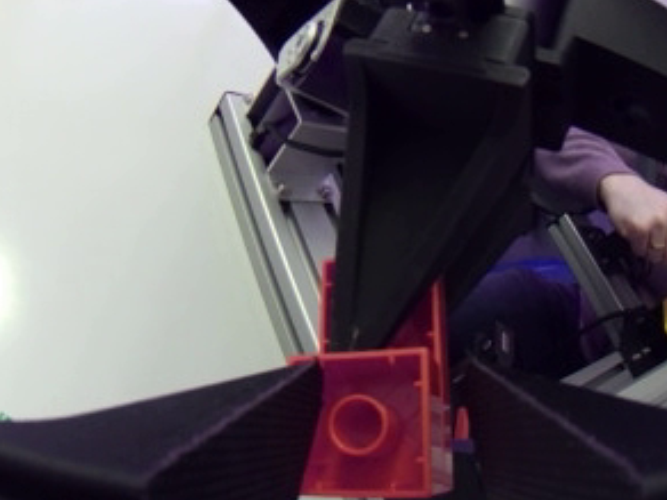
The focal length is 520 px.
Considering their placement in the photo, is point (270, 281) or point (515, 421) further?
point (270, 281)

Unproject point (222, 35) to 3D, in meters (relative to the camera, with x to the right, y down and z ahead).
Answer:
(-0.130, -0.241, 0.546)

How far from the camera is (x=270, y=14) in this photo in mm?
2080

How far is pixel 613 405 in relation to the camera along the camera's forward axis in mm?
60

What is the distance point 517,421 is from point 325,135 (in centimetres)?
31.2

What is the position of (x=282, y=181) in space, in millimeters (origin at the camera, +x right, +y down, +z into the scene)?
(-39, -51, 385)

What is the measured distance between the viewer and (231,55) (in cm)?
53.3

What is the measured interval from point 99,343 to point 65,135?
0.554 feet

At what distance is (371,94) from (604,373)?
0.486m

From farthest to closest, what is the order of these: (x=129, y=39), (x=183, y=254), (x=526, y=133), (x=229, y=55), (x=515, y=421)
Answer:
(x=229, y=55) → (x=129, y=39) → (x=183, y=254) → (x=526, y=133) → (x=515, y=421)

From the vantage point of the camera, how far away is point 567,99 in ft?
0.478

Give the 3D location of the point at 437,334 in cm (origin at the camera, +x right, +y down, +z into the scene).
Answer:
(2.6, 2.1, 12.8)

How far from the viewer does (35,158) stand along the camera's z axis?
0.326 meters

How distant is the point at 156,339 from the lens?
309 mm

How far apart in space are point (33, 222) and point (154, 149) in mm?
126

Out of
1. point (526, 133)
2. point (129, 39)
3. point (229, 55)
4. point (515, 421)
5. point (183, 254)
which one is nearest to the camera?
point (515, 421)

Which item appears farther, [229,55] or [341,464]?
[229,55]

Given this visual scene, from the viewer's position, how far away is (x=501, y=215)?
0.529 feet

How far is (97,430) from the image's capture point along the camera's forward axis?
5.1 cm

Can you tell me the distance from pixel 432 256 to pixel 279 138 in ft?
0.899

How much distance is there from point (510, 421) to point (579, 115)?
0.404 feet

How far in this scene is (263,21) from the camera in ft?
6.673

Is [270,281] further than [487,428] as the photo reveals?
Yes
